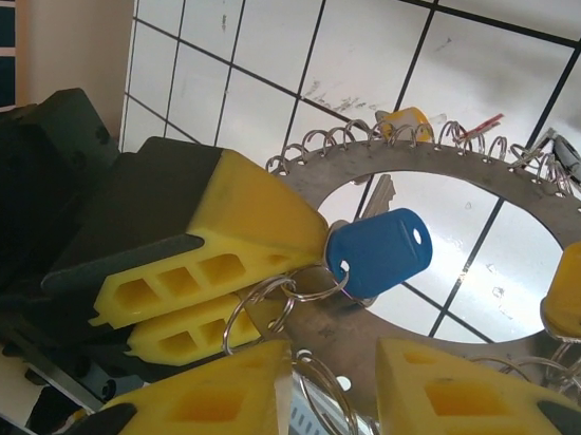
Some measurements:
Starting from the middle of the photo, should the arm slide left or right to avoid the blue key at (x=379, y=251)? left
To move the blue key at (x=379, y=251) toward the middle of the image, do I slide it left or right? left
